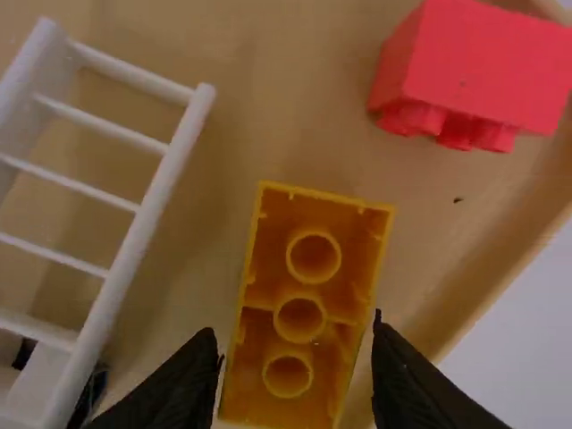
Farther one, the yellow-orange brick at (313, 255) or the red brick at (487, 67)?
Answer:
The yellow-orange brick lies farther out.
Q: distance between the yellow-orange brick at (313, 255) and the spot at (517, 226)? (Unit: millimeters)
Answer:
Roughly 63 millimeters.
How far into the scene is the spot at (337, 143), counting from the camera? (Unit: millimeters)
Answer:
Close to 100 millimeters.
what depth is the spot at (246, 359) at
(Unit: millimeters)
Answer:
Roughly 93 millimeters from the viewpoint.
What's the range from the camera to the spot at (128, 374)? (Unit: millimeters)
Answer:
It's roughly 115 millimeters from the lens.
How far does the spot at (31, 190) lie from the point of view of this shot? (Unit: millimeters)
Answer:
Somewhere near 103 millimeters.
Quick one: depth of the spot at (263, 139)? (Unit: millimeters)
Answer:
I'd estimate 100 millimeters.
